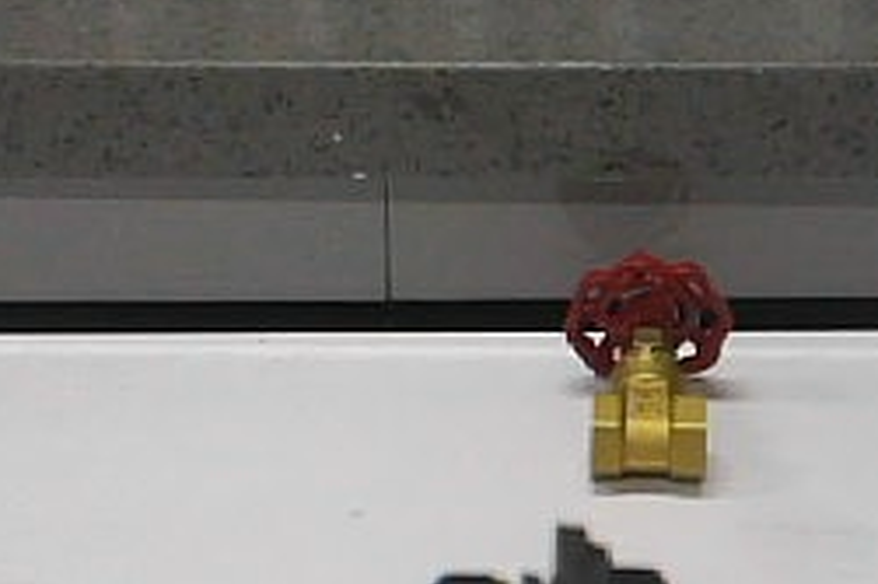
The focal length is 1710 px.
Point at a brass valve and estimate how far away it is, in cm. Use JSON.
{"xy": [652, 417], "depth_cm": 49.6}
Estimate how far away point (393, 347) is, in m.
0.583
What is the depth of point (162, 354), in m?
0.579
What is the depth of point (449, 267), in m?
0.591
